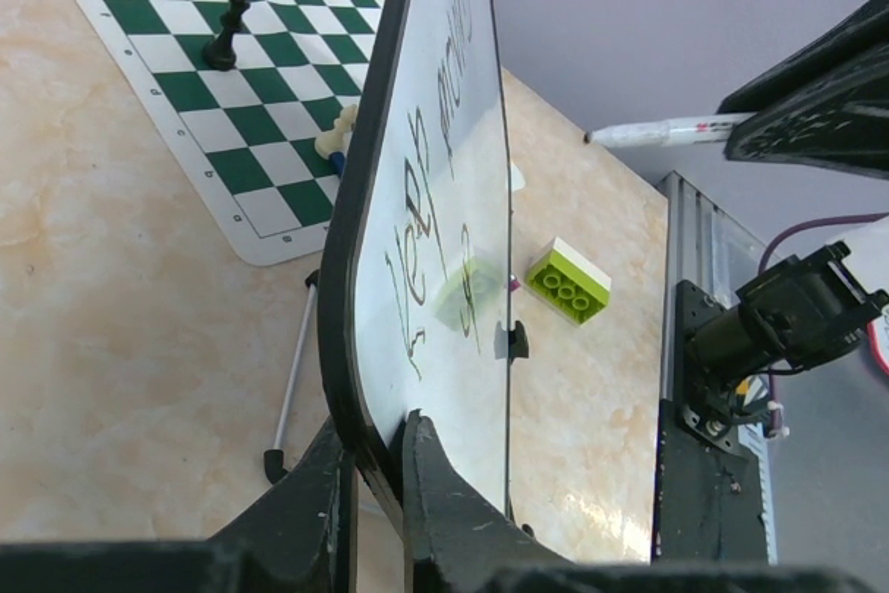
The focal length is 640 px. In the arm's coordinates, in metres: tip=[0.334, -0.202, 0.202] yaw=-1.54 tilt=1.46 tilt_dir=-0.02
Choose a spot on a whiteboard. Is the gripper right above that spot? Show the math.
Whiteboard: at (412, 318)
Where the gripper would land: (377, 433)
Offset right in the image ~ 0.003 m
Offset up in the image ~ 0.026 m
Image right, in the arm's axes = (cos(yaw), sin(yaw)) = (cos(-1.54), sin(-1.54)) = (0.031, -1.000)
Image up, in the arm's axes = (-sin(yaw), cos(yaw)) = (1.000, 0.031)
Move = offset right * image right + offset up * image up = 0.003 * (0.031, -1.000) + 0.026 * (1.000, 0.031) = (0.026, -0.002) m
New position = tip + move = (0.334, -0.202) + (0.026, -0.002) = (0.360, -0.204) m
Length of the move = sqrt(0.026**2 + (-0.002)**2) = 0.026 m
Lined up (within 0.02 m)? 0.026 >= 0.02, so no
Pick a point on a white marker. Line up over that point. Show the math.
White marker: at (689, 131)
Where the gripper would land: (377, 433)
Offset right in the image ~ 0.112 m
Offset up in the image ~ 0.133 m
Image right, in the arm's axes = (cos(yaw), sin(yaw)) = (cos(-1.54), sin(-1.54)) = (0.031, -1.000)
Image up, in the arm's axes = (-sin(yaw), cos(yaw)) = (1.000, 0.031)
Move = offset right * image right + offset up * image up = 0.112 * (0.031, -1.000) + 0.133 * (1.000, 0.031) = (0.136, -0.108) m
New position = tip + move = (0.334, -0.202) + (0.136, -0.108) = (0.470, -0.310) m
Length of the move = sqrt(0.136**2 + (-0.108)**2) = 0.174 m
Lined up already (within 0.02 m)? 0.174 >= 0.02, so no
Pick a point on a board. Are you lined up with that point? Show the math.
Board: at (240, 117)
Where the gripper would land: (377, 433)
Offset right in the image ~ -0.022 m
Offset up in the image ~ 0.333 m
Image right, in the arm's axes = (cos(yaw), sin(yaw)) = (cos(-1.54), sin(-1.54)) = (0.031, -1.000)
Image up, in the arm's axes = (-sin(yaw), cos(yaw)) = (1.000, 0.031)
Move = offset right * image right + offset up * image up = -0.022 * (0.031, -1.000) + 0.333 * (1.000, 0.031) = (0.332, 0.032) m
New position = tip + move = (0.334, -0.202) + (0.332, 0.032) = (0.666, -0.170) m
Length of the move = sqrt(0.332**2 + 0.032**2) = 0.334 m
Lined up (within 0.02 m)? 0.334 >= 0.02, so no
